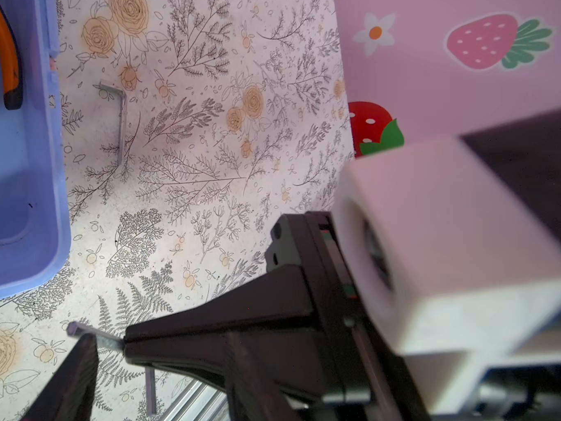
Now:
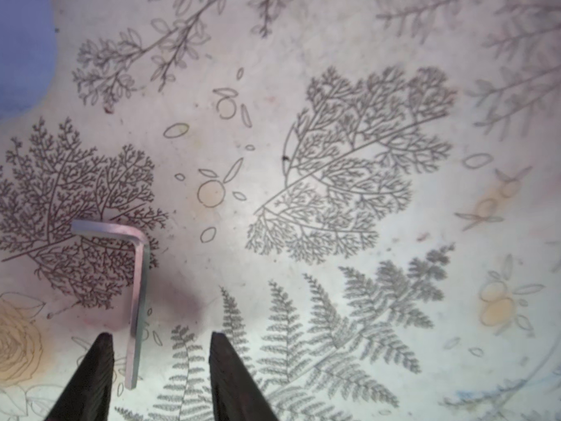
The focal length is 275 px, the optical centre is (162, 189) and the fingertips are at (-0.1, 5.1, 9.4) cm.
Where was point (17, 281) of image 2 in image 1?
[6, 314]
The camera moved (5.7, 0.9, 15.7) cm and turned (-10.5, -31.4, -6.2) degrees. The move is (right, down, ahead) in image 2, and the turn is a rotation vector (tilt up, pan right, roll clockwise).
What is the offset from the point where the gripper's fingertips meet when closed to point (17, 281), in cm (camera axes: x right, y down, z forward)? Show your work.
Same point in image 1: (6, 314)
Lens distortion: small
With the camera's turn undone = (6, 314) rotated by (10.5, 31.4, 6.2) degrees = (167, 238)
Shift in x = 167 - 17 = 150 px
Pixels from centre = 167 - 162 = 5 px
Depth = (focal length · move right - pixels from centre · move ahead) / shift = (275 · 5.7 - 5 · 15.7) / 150 = (1567.5 - 78.5) / 150 = 1489 / 150 = 9.9 cm
Right of the camera ≈ -5.2 cm
Down from the camera ≈ 3.1 cm
From the fingertips = (right, down, depth) - fingertips = (-5.2, 3.1, 9.9) - (-0.1, 5.1, 9.4) = (-5.1, -2.0, 0.5) cm
Between the fingers? no
